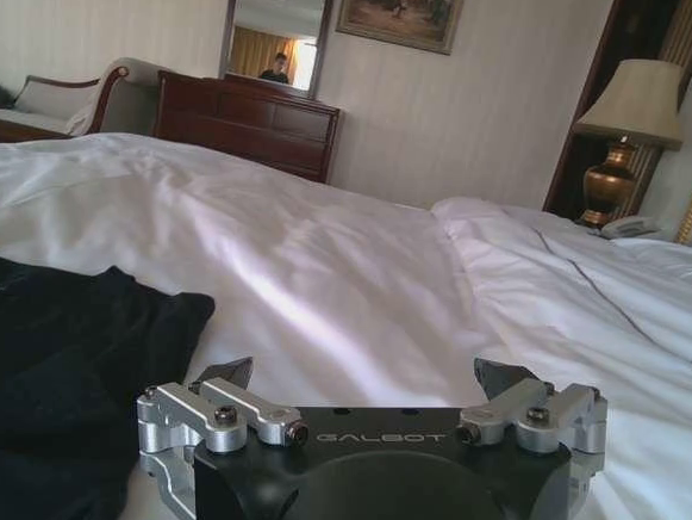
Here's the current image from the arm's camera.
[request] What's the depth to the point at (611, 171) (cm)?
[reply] 206.4cm
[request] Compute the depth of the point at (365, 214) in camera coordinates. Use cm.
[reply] 112.4cm
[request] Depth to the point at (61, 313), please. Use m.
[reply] 0.416m
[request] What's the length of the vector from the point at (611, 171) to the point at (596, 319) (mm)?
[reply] 1799mm
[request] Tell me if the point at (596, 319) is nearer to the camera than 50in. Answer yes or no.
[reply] yes
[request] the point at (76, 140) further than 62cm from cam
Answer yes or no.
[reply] yes
